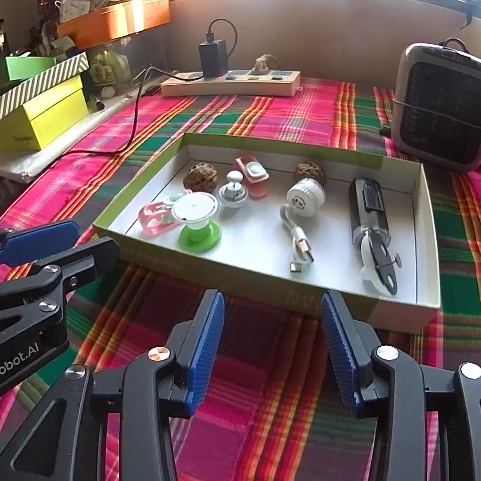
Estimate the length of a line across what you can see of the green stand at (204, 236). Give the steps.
Physical size ≈ 3.3 cm
Edge pixels: (180, 242), (221, 232)
Size in pixels = √((221 − 180)² + (242 − 232)²) = 42 px
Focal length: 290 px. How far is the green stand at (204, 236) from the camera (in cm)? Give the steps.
Distance = focal length × physical size ÷ size in pixels = 290 × 3.3 ÷ 42 = 22.8 cm
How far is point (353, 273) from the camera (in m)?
0.20
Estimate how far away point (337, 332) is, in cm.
9.2
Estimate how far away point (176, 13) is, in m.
0.55
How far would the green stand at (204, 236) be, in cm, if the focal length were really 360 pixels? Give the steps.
Distance = focal length × physical size ÷ size in pixels = 360 × 3.3 ÷ 42 = 28.3 cm
